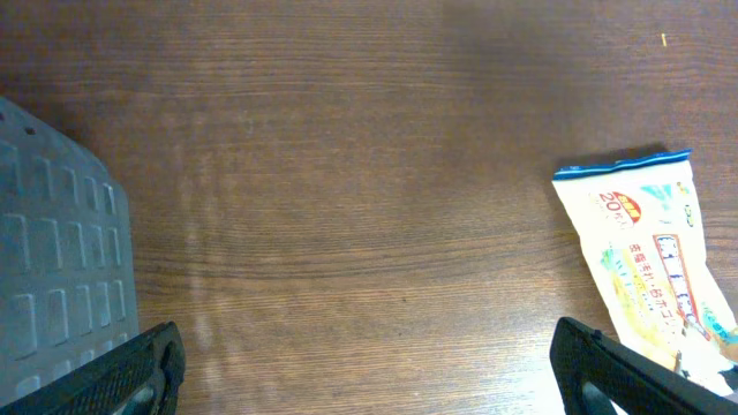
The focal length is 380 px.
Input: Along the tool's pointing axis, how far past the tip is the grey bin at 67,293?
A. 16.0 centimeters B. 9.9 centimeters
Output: B
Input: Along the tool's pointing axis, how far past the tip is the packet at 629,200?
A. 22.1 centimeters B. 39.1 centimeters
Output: A
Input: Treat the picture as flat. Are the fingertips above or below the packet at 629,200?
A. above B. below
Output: B
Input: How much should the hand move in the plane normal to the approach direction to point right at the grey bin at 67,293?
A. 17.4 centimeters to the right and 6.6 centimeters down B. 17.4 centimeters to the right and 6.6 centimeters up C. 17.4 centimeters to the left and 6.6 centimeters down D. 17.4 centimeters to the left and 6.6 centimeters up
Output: C
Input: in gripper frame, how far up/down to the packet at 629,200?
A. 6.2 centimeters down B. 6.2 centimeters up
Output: A
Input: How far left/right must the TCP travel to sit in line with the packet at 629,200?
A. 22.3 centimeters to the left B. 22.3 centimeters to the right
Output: B
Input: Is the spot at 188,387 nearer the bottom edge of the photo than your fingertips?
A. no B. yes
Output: B
